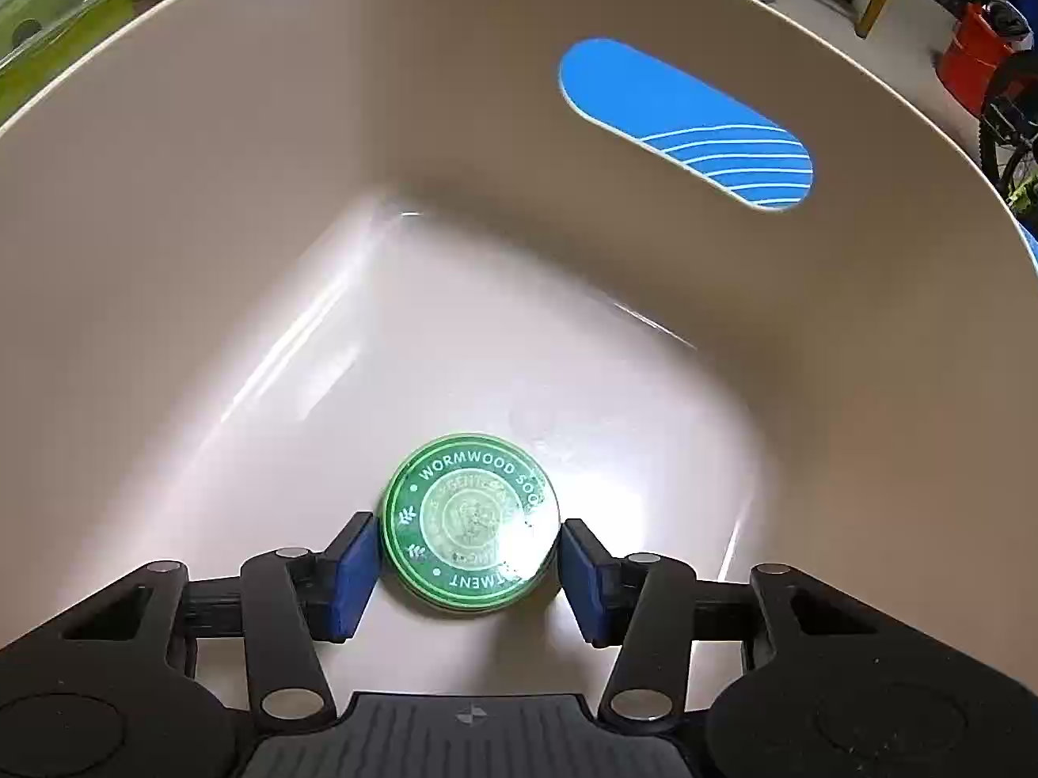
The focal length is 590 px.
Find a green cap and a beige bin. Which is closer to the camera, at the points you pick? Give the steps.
Green cap: at (472, 506), depth ≈ 15.8 cm
Beige bin: at (313, 225), depth ≈ 19.1 cm
Depths: 15.8 < 19.1
Closer to the camera: green cap
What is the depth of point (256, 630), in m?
0.073
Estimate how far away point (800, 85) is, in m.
0.124
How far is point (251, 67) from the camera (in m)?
0.124
